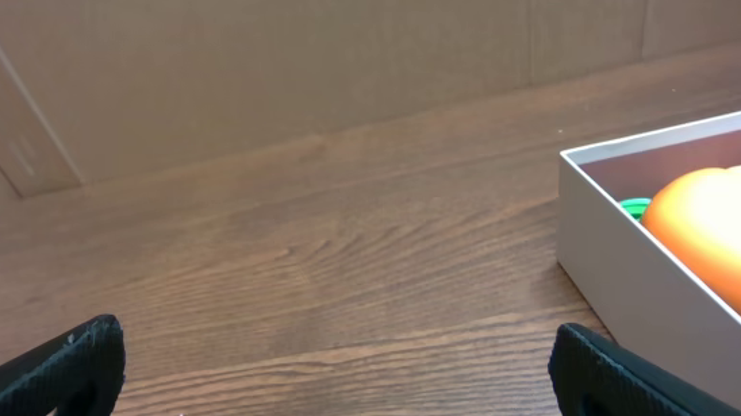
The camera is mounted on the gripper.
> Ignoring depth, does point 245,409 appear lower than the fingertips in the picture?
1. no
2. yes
2. yes
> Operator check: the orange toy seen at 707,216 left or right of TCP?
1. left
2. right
2. right
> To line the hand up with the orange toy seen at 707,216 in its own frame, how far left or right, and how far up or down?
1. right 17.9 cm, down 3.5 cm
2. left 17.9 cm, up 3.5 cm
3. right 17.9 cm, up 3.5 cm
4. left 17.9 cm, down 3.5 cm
1. right 17.9 cm, down 3.5 cm
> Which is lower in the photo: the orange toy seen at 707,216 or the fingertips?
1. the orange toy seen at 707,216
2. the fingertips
2. the fingertips
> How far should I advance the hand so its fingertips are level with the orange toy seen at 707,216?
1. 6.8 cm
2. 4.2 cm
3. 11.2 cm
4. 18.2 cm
3. 11.2 cm
